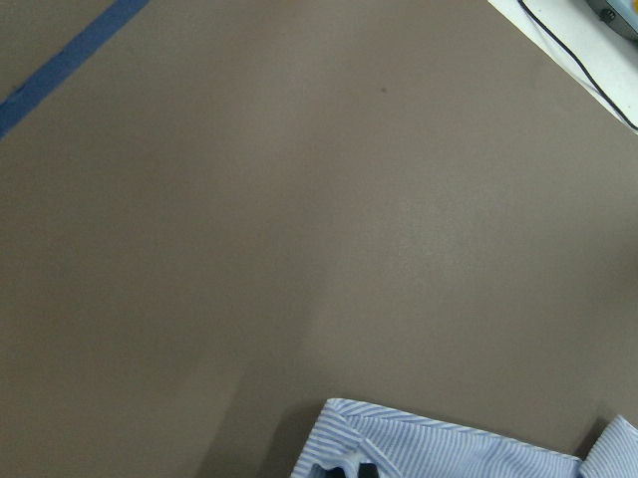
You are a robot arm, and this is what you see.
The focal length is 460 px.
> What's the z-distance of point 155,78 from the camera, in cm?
Around 20.8 cm.
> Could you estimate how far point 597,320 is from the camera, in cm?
About 27.6 cm.
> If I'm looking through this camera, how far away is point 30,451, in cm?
I'd say 15.9 cm.
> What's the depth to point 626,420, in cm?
26.6 cm.
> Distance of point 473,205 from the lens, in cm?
Depth: 26.1 cm.
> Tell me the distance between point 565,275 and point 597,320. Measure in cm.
roughly 3.3 cm
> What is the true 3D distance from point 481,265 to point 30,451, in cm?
Approximately 21.9 cm.
